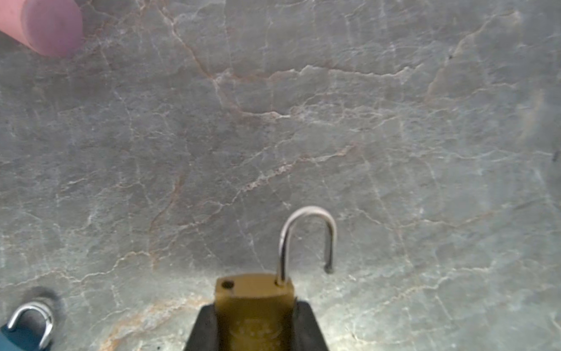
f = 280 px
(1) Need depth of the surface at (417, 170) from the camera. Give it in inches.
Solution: Its depth is about 5.9 in.
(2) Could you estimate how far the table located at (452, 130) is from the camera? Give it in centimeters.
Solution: 15.2 cm from the camera.
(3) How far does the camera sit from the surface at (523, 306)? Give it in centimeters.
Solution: Depth: 15.6 cm.
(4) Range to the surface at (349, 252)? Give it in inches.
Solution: Approximately 5.8 in.
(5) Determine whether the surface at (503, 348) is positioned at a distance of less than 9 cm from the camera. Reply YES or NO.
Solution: NO
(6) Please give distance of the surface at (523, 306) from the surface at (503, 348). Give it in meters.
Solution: They're about 0.021 m apart.
